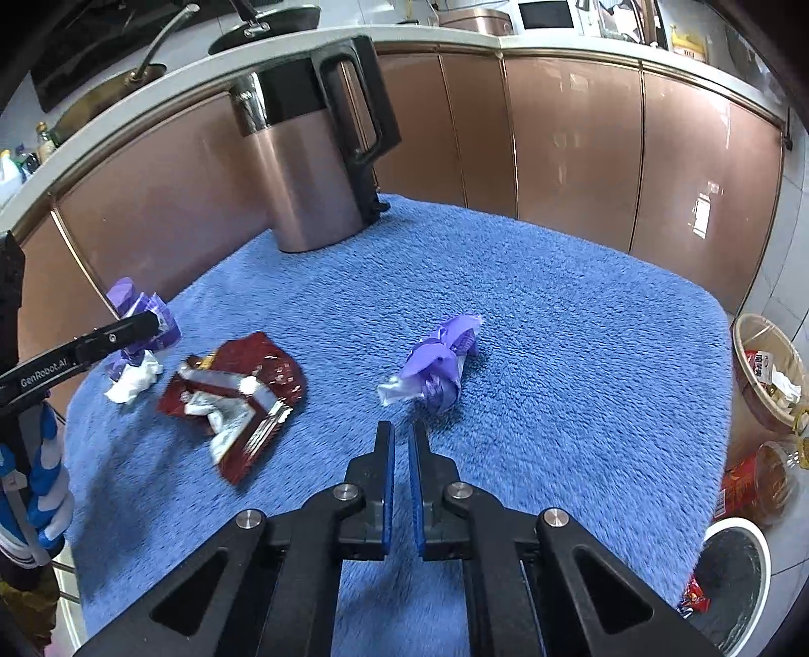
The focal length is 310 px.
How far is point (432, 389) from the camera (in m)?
0.148
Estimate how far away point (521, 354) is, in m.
0.184
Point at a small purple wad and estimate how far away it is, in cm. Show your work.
Location: (440, 364)
Endpoints: (414, 345), (461, 387)
Size in the image = √((461 − 414)² + (387 − 345)²) = 63 px
Physical size ≈ 3.2 cm
Depth = focal length × physical size / size in the image = 310 × 3.2 / 63 = 15.7 cm
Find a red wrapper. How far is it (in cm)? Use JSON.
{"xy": [238, 394], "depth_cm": 16.8}
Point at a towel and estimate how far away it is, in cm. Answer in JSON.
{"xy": [556, 354], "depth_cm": 17.7}
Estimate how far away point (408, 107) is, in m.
0.548
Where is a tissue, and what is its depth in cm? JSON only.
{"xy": [134, 379], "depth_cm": 22.8}
